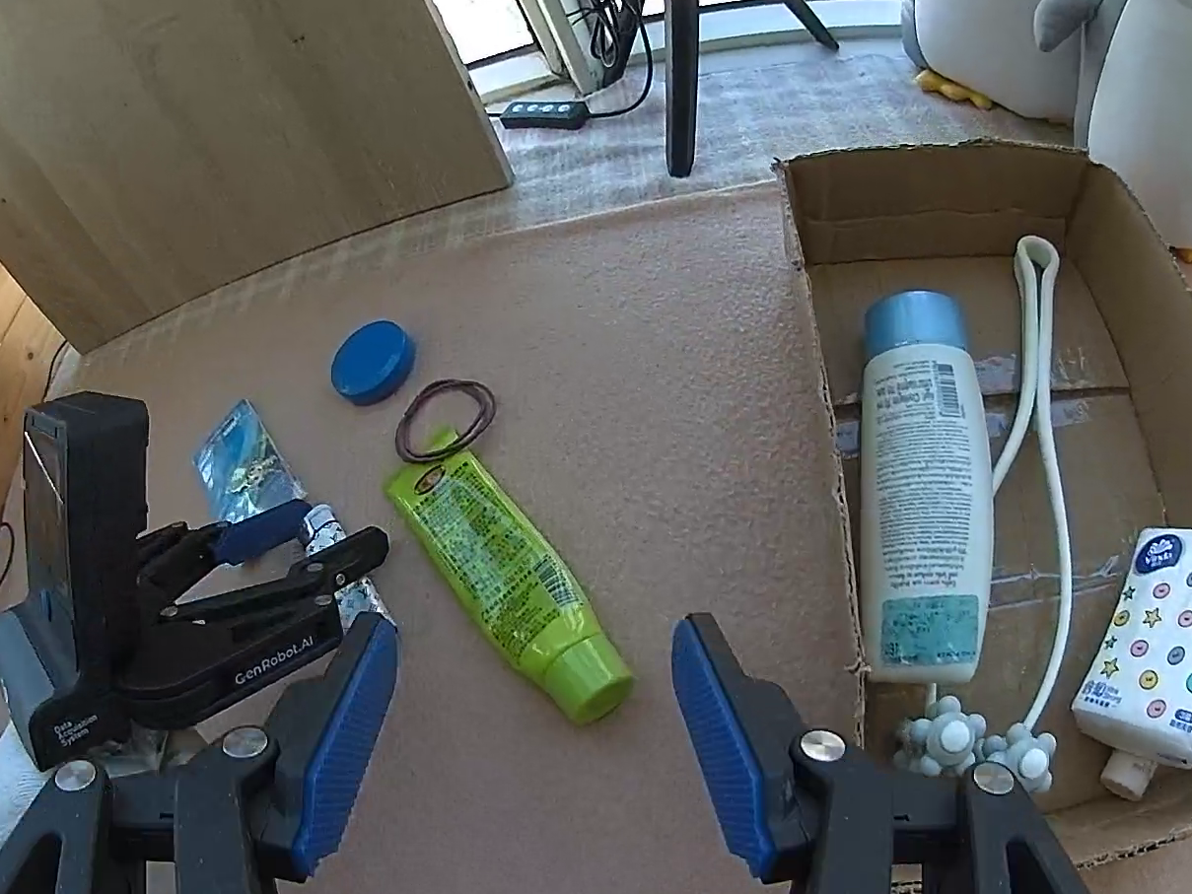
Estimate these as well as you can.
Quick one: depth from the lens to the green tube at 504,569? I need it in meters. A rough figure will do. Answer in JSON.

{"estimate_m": 0.24}

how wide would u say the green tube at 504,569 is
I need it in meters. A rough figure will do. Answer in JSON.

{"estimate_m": 0.04}

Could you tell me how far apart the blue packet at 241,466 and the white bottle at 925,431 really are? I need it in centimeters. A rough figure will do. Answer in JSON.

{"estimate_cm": 34}

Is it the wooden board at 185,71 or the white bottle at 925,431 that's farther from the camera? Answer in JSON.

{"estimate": "wooden board"}

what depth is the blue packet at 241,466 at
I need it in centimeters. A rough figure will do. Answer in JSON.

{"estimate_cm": 33}

